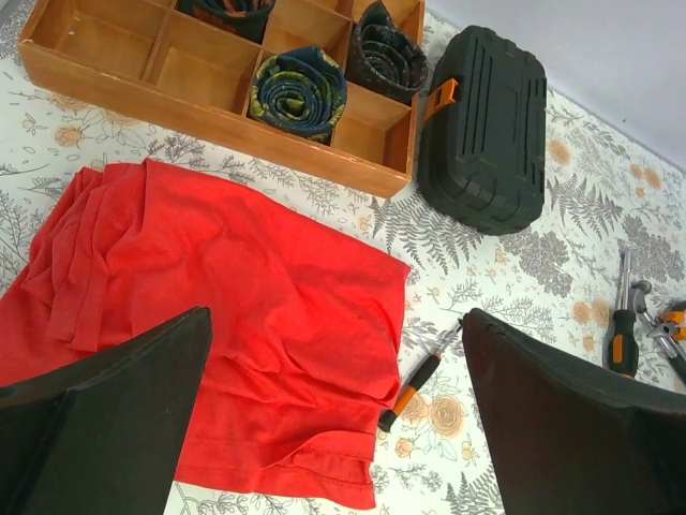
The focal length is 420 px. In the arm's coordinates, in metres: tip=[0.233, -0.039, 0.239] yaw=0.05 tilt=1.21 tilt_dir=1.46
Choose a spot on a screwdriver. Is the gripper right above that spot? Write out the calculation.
Screwdriver: pixel (432, 362)
Going straight down, the gripper lands at: (241, 357)
Error right in the picture ≈ 0.191 m
Error up in the picture ≈ 0.002 m
Picture right, in the arm's axes = (cos(yaw), sin(yaw)) = (cos(0.05), sin(0.05)) = (0.999, 0.050)
Picture up, in the arm's axes = (-sin(yaw), cos(yaw)) = (-0.050, 0.999)
Move = error right × picture right + error up × picture up = 0.191 × (0.999, 0.050) + 0.002 × (-0.050, 0.999) = (0.191, 0.012) m
Goal = tip + move = (0.233, -0.039) + (0.191, 0.012) = (0.424, -0.027) m
Distance to move = √(0.191² + 0.012²) = 0.191 m
Lined up (within 0.02 m)? 0.191 ≥ 0.02, so no
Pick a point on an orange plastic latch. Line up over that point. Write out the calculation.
Orange plastic latch: pixel (442, 97)
Going straight down, the gripper lands at: (241, 357)
Error right in the picture ≈ 0.201 m
Error up in the picture ≈ 0.294 m
Picture right, in the arm's axes = (cos(yaw), sin(yaw)) = (cos(0.05), sin(0.05)) = (0.999, 0.050)
Picture up, in the arm's axes = (-sin(yaw), cos(yaw)) = (-0.050, 0.999)
Move = error right × picture right + error up × picture up = 0.201 × (0.999, 0.050) + 0.294 × (-0.050, 0.999) = (0.186, 0.304) m
Goal = tip + move = (0.233, -0.039) + (0.186, 0.304) = (0.419, 0.265) m
Distance to move = √(0.186² + 0.304²) = 0.356 m
Already lined up (within 0.02 m)? 0.356 ≥ 0.02, so no
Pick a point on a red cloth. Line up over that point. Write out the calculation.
Red cloth: pixel (151, 240)
Going straight down, the gripper lands at: (241, 357)
Error right in the picture ≈ -0.076 m
Error up in the picture ≈ 0.083 m
Picture right, in the arm's axes = (cos(yaw), sin(yaw)) = (cos(0.05), sin(0.05)) = (0.999, 0.050)
Picture up, in the arm's axes = (-sin(yaw), cos(yaw)) = (-0.050, 0.999)
Move = error right × picture right + error up × picture up = -0.076 × (0.999, 0.050) + 0.083 × (-0.050, 0.999) = (-0.080, 0.079) m
Goal = tip + move = (0.233, -0.039) + (-0.080, 0.079) = (0.153, 0.040) m
Distance to move = √((-0.080)² + 0.079²) = 0.112 m
Already lined up (within 0.02 m)? 0.112 ≥ 0.02, so no
